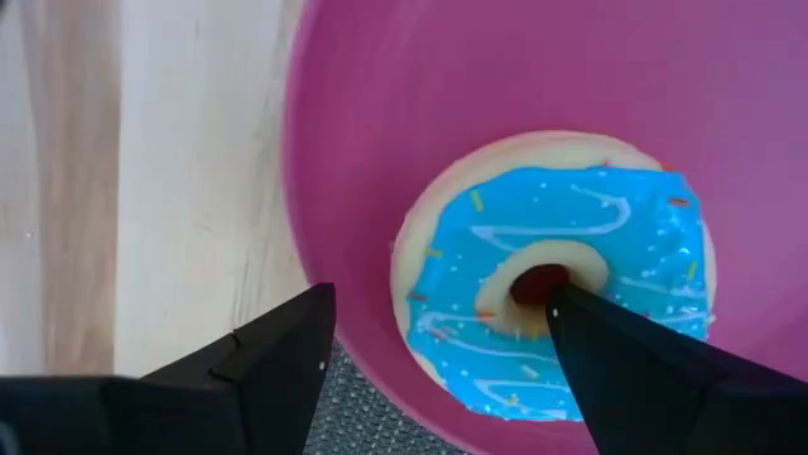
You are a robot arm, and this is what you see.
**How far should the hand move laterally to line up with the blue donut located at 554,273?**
1.1 in to the right or so.

